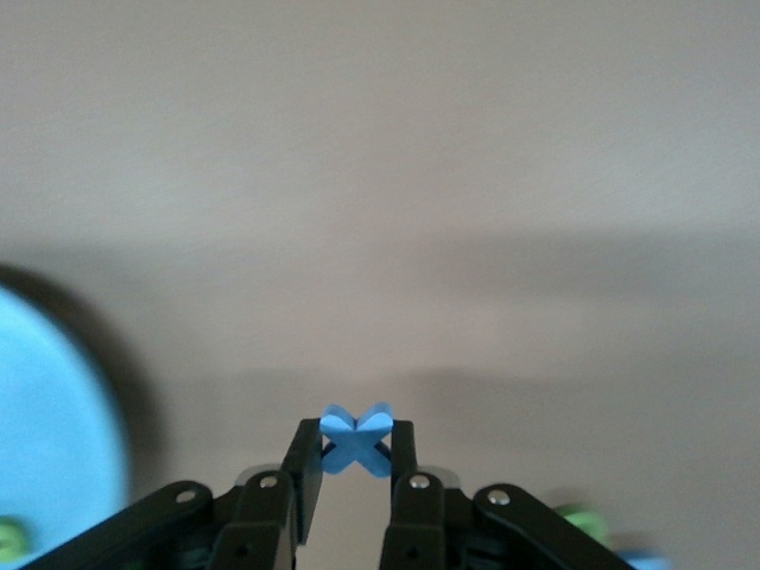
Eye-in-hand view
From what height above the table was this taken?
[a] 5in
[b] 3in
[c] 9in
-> c
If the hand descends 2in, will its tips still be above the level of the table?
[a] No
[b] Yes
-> b
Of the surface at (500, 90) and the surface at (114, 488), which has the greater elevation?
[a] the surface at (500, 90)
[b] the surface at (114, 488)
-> b
